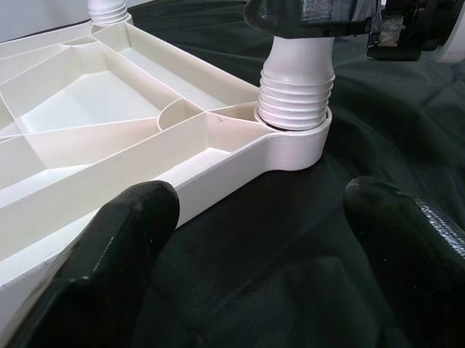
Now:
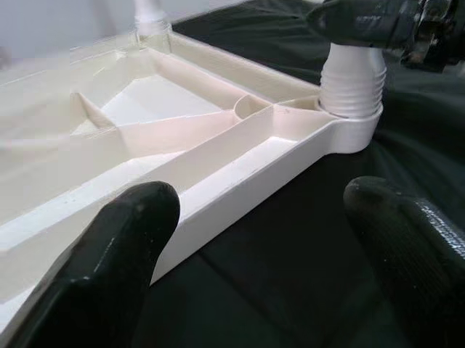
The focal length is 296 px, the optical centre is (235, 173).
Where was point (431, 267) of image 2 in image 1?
on the gripper
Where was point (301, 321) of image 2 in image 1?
out of view
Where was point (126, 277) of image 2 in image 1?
on the gripper
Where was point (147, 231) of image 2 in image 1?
on the gripper
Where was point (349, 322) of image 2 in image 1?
out of view
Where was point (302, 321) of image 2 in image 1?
out of view
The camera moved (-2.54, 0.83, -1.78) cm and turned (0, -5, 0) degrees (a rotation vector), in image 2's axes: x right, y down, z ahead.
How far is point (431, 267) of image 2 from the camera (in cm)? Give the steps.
Same point in image 1: it moves with the camera, so can't triangulate
Depth by eye: about 6.1 cm
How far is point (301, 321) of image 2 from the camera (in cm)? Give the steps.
Same point in image 1: out of view, so can't triangulate
Depth by eye: about 13.3 cm
